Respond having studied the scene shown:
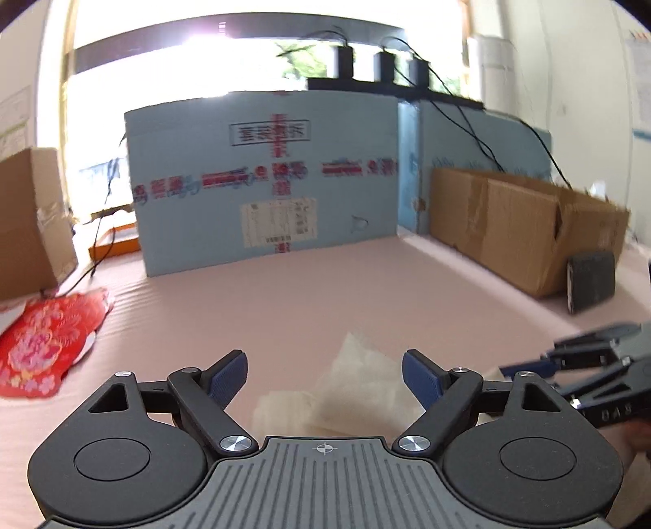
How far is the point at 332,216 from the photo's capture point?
53.3 cm

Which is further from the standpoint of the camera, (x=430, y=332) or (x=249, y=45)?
(x=249, y=45)

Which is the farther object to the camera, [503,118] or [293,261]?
[503,118]

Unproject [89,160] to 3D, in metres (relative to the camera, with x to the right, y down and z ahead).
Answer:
(-2.148, -1.097, 1.962)

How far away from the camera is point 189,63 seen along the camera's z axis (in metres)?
2.351

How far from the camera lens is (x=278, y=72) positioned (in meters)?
2.820

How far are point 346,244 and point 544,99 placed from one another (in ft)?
7.077

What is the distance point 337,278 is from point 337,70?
0.370m

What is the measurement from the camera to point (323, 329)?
321 mm

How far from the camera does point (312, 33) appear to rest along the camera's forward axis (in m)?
2.680

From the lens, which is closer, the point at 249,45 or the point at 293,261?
the point at 293,261

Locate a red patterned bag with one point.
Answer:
(45, 338)

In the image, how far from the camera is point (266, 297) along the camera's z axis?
387mm

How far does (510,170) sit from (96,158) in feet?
9.891

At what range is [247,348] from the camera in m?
0.292

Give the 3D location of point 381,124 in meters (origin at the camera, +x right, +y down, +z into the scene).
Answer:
(0.098, -0.282, 0.489)

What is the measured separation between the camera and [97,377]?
23.5 cm

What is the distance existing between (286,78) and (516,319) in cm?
354.4
